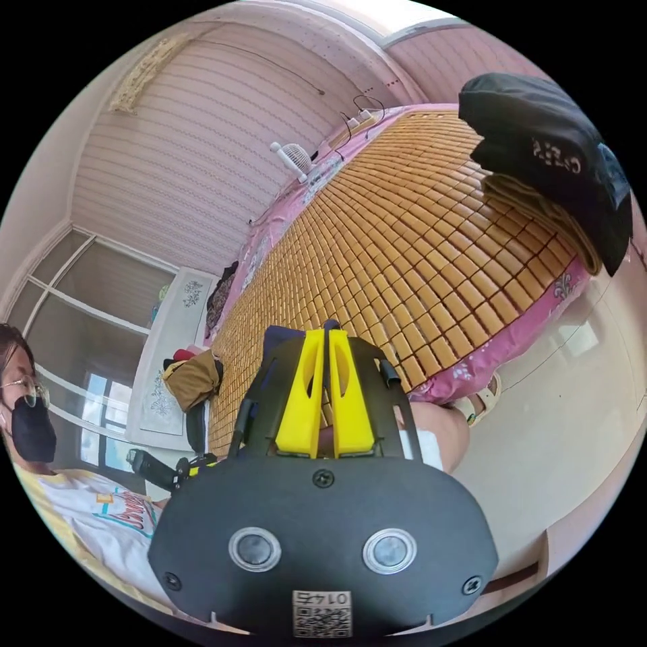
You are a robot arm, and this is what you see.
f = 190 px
### Depth to the brown garment at x=192, y=377, please.
0.872m.

### Can you tell how far point x=395, y=298 is from the camera?
0.305m.

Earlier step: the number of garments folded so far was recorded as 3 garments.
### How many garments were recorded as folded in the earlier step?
The earlier step recorded 3 garments as folded.

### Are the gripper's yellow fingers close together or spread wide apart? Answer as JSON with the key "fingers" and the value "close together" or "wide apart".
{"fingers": "close together"}

### Is distance camera to point x=194, y=242 smaller than 0.92m? Reply YES or NO.
NO.

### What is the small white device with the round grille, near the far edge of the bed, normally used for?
Blowing air to cool people

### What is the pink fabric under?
The tiled mat on the bed

